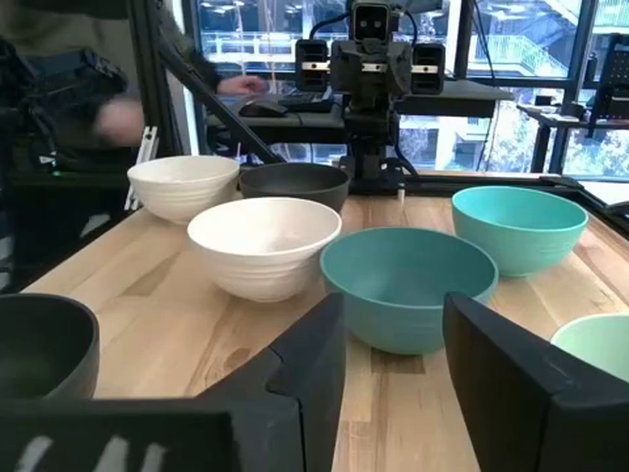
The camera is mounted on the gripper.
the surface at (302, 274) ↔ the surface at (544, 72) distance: 3583 millimetres
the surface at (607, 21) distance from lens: 2878 millimetres
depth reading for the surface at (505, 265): 447 millimetres
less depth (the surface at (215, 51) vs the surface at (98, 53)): the surface at (98, 53)
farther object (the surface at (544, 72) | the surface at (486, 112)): the surface at (544, 72)
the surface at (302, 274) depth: 401 millimetres
